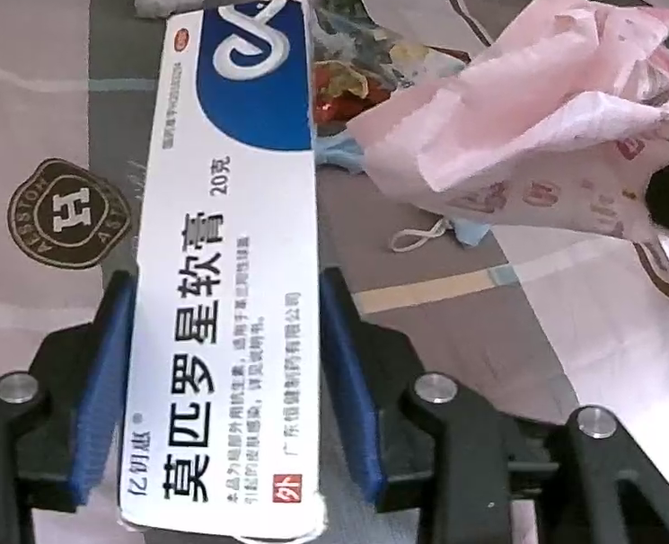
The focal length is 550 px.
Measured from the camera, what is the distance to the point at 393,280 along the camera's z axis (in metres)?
0.35

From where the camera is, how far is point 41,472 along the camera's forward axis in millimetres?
64

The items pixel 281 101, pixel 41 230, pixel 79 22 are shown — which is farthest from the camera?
pixel 79 22

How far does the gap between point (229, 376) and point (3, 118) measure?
1.111ft

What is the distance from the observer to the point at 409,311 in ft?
1.12

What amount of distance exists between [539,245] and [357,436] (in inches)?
14.16

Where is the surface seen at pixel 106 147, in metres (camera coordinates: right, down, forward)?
(-0.154, -0.082, 0.346)

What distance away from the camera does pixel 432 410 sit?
8.1 centimetres

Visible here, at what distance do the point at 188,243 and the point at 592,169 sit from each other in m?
0.11

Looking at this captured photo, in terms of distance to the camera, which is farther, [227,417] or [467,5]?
[467,5]

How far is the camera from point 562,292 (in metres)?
0.39

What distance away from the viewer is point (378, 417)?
0.08 m

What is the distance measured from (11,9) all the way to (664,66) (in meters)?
0.51

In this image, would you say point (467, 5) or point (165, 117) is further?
point (467, 5)

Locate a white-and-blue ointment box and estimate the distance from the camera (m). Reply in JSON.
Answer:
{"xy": [233, 235], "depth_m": 0.112}

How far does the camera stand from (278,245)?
0.11m

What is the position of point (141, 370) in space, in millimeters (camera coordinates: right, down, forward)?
(-36, 20, 102)

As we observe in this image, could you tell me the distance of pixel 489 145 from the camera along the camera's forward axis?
0.13 m
